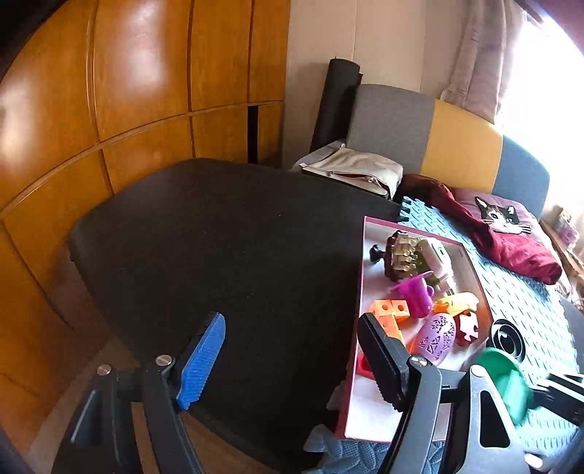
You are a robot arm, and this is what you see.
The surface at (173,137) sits 66.6 cm from the camera.
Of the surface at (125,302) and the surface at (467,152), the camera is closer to the surface at (125,302).
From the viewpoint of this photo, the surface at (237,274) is 29.3 cm away.
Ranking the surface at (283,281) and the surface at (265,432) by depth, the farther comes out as the surface at (283,281).
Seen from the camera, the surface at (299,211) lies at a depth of 42.0 cm.
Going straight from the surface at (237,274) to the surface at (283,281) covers 6.3 cm.
